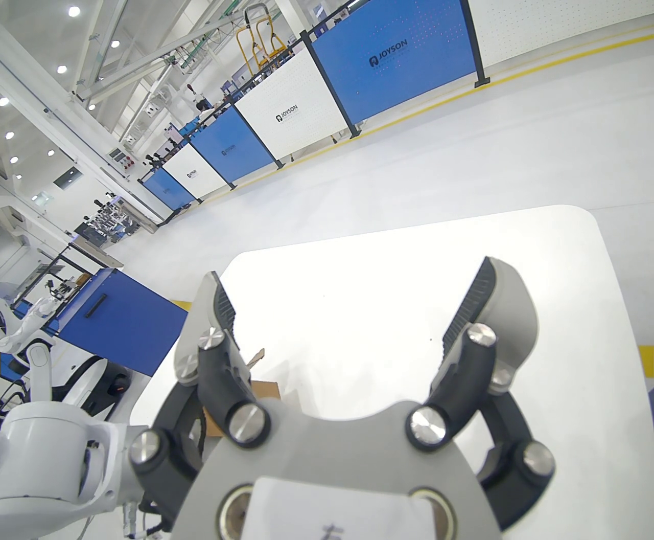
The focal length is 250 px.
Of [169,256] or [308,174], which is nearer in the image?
[308,174]

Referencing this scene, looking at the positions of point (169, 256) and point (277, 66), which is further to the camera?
point (169, 256)

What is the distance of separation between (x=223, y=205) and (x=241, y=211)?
104.8cm

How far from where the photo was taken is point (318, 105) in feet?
10.502

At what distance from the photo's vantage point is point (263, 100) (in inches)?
133.50

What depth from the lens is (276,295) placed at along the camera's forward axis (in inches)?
25.15

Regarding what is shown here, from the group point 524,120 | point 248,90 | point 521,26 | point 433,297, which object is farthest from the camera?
point 248,90

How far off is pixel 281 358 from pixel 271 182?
3747 mm

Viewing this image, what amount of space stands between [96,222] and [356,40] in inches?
263.73

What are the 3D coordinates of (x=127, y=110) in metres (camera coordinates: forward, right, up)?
(5.244, -4.980, 3.533)

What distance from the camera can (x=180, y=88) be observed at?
4.821m

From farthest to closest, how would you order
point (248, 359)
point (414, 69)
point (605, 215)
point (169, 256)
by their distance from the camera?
point (169, 256) > point (414, 69) > point (605, 215) > point (248, 359)

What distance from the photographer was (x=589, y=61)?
1769mm

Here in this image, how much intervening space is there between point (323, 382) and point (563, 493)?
0.314 meters

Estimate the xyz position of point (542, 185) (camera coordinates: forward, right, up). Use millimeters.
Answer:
(1311, 1114, 410)

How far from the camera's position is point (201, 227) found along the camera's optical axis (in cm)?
419.8

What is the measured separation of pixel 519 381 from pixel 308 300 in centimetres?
40.0

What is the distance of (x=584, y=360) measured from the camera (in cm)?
27.3

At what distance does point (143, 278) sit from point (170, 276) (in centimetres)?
112.5

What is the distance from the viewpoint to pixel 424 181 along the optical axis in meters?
1.851

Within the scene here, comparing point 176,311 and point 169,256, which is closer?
point 176,311

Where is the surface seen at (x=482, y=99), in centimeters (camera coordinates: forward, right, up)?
(221.7, 133.5, 149.6)

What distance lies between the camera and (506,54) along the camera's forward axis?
2.099m
